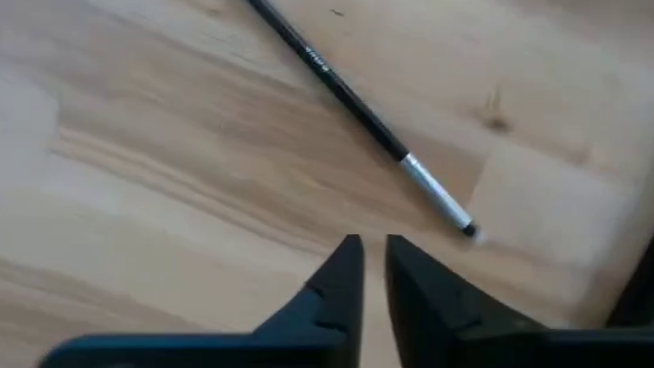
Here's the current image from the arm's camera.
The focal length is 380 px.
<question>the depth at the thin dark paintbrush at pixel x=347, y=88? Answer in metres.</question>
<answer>The camera is separated from the thin dark paintbrush at pixel x=347, y=88 by 0.152 metres.</answer>
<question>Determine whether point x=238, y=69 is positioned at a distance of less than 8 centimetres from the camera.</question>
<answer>No.</answer>
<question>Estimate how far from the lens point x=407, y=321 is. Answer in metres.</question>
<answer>Point x=407, y=321 is at a depth of 0.079 metres.</answer>
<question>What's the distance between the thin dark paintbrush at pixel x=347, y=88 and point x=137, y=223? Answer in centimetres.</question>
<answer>Straight-line distance, the thin dark paintbrush at pixel x=347, y=88 to point x=137, y=223: 10.3 centimetres.</answer>
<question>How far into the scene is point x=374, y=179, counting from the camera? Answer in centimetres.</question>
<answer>Seen from the camera, point x=374, y=179 lies at a depth of 16.1 centimetres.</answer>
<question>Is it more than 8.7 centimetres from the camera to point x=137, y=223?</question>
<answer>Yes.</answer>
